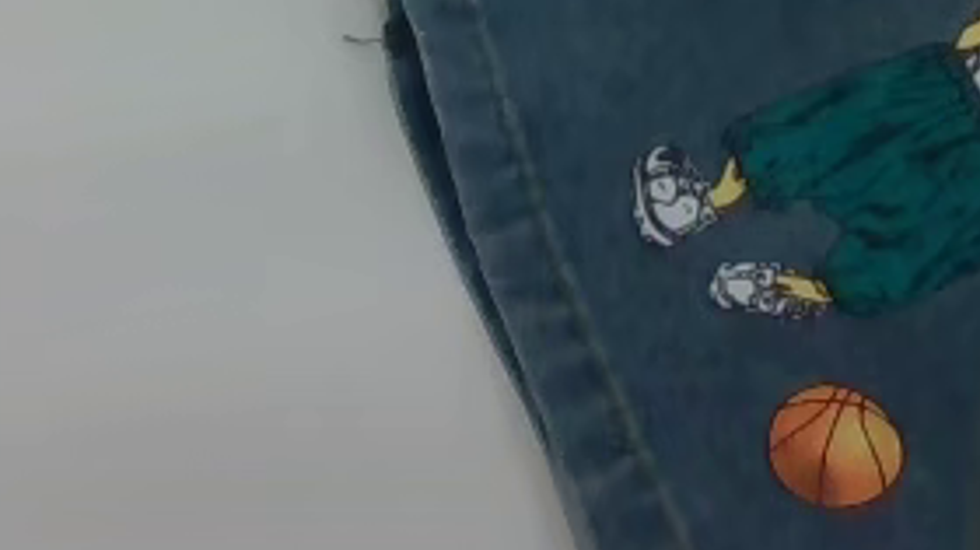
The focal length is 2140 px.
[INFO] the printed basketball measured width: 2.7 cm.
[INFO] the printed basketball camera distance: 45.4 cm.
